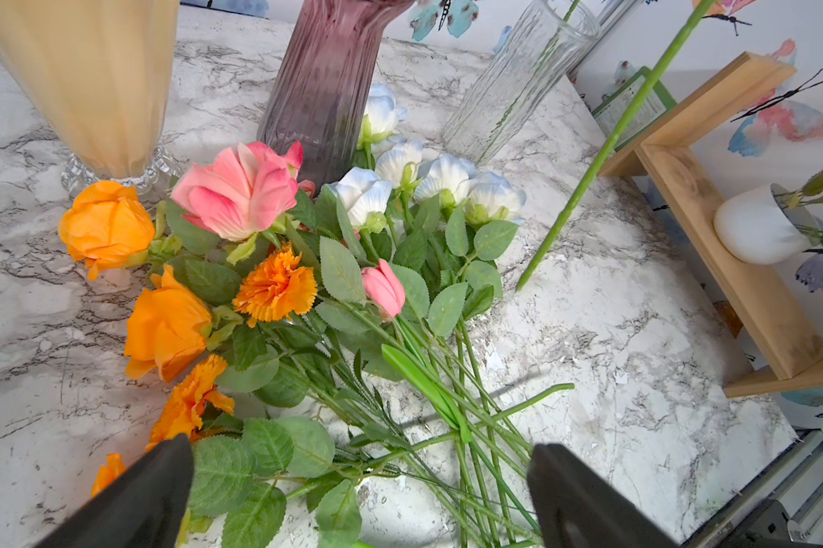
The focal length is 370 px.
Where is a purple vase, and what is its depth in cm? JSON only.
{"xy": [319, 71], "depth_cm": 28.7}
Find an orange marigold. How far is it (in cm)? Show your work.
Location: (280, 288)
Edges: (251, 316), (307, 267)
Span in the image = √((307 - 251)² + (316 - 267)²) = 74 px
Actual span ≈ 4.8 cm
Depth = focal length · actual span / span in the image = 370 · 4.8 / 74 = 24.0 cm
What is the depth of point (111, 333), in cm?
28.1
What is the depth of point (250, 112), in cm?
42.2
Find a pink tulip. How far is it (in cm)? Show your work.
Location: (236, 195)
Edges: (224, 149), (267, 228)
Span in the image = √((267 - 224)² + (228 - 149)²) = 90 px
Actual span ≈ 5.6 cm
Depth = focal length · actual span / span in the image = 370 · 5.6 / 90 = 23.0 cm
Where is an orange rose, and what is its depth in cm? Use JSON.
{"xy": [106, 229], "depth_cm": 26.8}
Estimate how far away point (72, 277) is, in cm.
28.7
